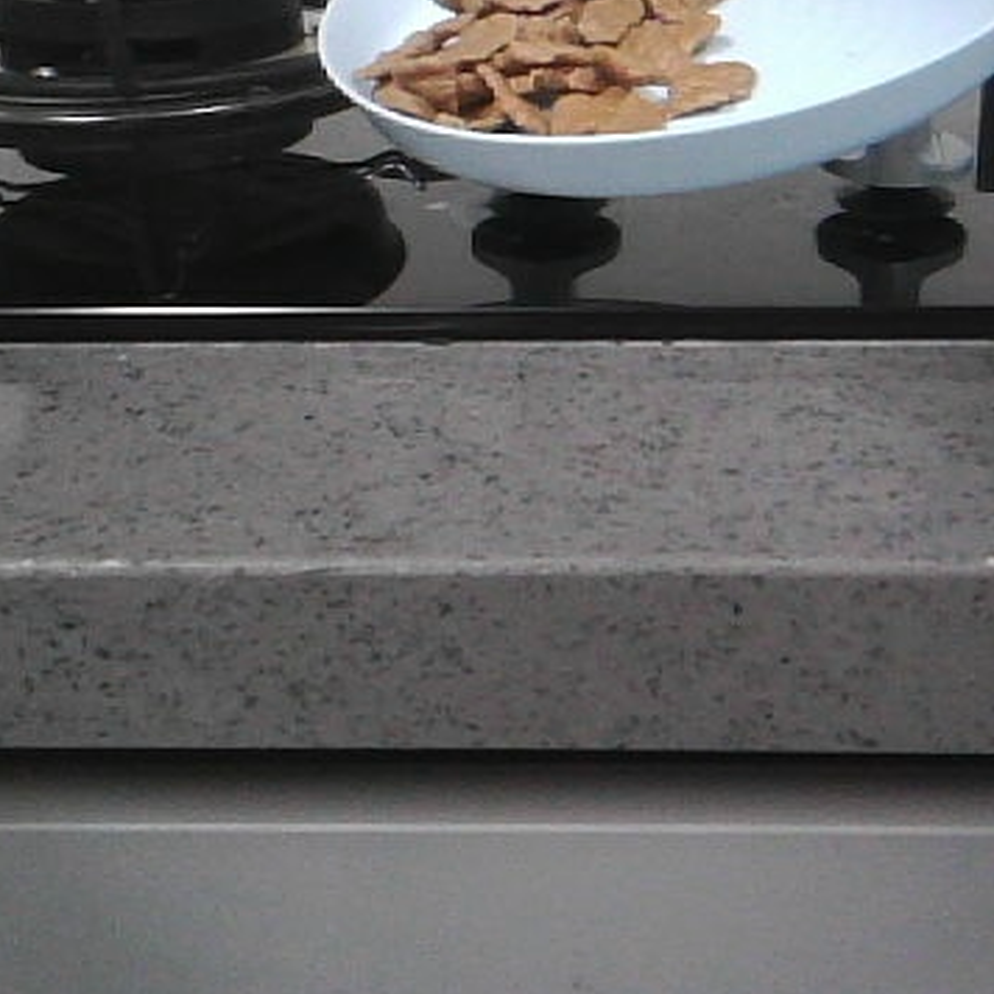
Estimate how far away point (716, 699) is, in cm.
24.3
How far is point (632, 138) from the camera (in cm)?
26.8
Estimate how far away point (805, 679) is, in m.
0.241
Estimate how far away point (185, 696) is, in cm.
24.5
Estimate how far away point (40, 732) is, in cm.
24.9
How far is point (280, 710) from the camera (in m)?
0.246
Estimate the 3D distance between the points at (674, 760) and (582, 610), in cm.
6.6
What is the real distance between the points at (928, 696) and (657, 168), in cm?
11.3
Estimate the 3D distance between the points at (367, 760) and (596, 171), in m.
0.131
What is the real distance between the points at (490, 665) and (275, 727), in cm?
4.2
